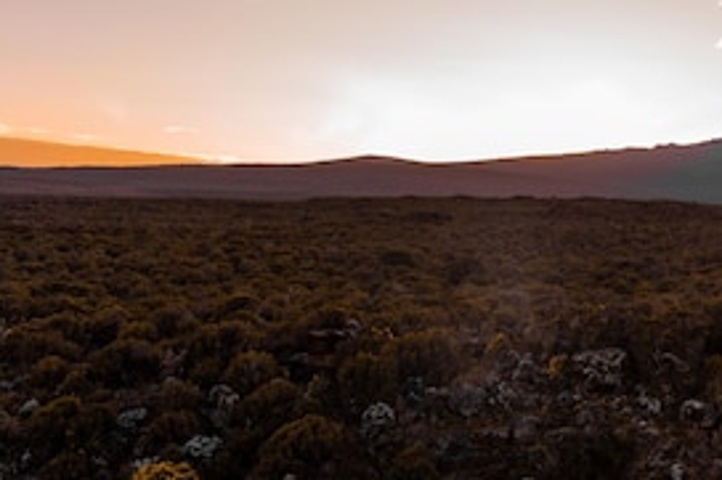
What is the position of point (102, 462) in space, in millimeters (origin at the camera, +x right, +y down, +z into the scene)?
(-4930, 4378, 17164)

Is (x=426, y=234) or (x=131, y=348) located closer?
(x=131, y=348)

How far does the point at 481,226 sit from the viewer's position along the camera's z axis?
58.0 m

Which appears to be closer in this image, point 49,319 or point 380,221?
point 49,319

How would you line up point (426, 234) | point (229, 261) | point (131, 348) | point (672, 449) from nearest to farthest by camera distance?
point (672, 449) < point (131, 348) < point (229, 261) < point (426, 234)

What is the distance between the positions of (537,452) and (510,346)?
6310 millimetres

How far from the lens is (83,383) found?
2075cm

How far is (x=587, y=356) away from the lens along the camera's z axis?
19.9 m

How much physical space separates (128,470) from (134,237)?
34398mm

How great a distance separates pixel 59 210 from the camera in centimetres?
7457

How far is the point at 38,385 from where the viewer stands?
21.2 m

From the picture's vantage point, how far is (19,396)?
20660mm

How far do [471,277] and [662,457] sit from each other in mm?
21475

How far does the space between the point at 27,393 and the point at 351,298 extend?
11030 mm

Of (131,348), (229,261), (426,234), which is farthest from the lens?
(426,234)

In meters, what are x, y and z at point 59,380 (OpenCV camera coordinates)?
(-7.04, 3.42, 21.32)

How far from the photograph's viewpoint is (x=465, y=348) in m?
21.9

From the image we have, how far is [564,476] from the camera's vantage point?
14942 mm

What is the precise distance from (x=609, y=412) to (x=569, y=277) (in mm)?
17833

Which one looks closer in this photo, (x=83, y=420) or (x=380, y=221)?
(x=83, y=420)

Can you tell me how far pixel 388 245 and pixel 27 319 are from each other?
887 inches

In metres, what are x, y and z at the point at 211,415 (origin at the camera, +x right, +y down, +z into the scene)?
(-3.19, 3.88, 19.08)

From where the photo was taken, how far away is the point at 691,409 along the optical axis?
54.5 ft
